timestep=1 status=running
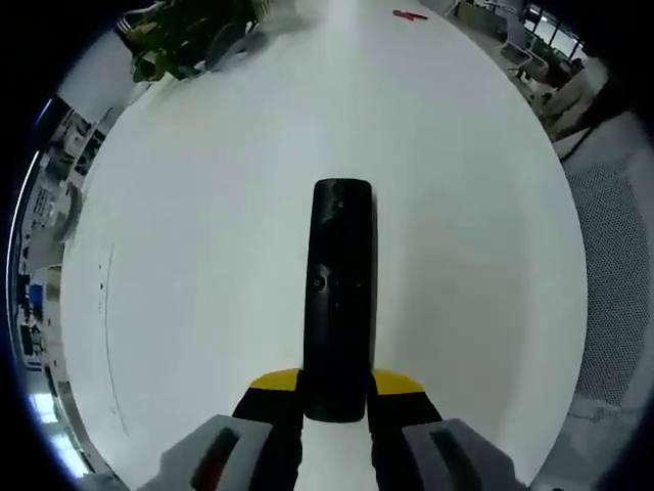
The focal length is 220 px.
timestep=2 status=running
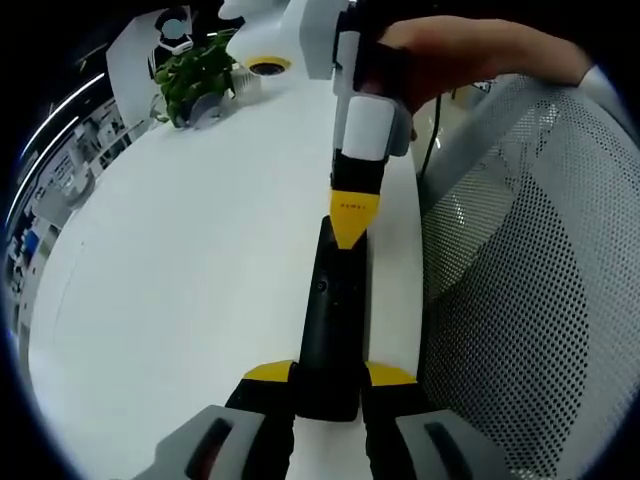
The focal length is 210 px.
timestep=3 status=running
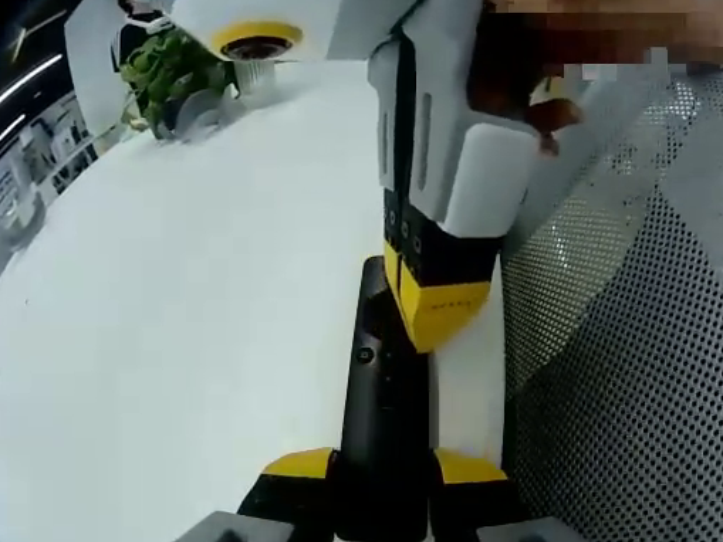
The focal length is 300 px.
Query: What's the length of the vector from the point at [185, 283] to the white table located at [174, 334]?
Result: About 0.046 m.
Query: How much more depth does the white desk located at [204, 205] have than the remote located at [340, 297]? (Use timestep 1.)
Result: The gap is 0.048 m.
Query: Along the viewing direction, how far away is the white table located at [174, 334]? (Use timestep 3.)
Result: Its depth is about 0.174 m.
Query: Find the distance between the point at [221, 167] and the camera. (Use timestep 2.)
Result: 0.261 m, roughly.
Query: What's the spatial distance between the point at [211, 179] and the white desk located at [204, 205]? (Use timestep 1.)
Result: It comes to 0.027 m.
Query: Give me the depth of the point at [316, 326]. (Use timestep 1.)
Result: The depth is 0.111 m.
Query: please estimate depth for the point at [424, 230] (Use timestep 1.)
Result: It's roughly 0.139 m from the lens.
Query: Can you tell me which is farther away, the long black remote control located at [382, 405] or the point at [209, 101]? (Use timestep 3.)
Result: The farther one is the point at [209, 101].
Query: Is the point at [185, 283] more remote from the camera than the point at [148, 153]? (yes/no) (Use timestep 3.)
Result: no
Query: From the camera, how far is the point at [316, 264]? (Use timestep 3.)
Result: 0.204 m or so.
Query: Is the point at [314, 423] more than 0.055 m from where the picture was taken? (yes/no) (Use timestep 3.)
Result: yes
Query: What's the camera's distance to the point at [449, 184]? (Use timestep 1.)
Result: 0.143 m or so.
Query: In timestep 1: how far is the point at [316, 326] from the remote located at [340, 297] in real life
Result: Estimated: 0.021 m.
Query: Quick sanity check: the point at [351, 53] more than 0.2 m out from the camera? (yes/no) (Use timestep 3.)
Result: no
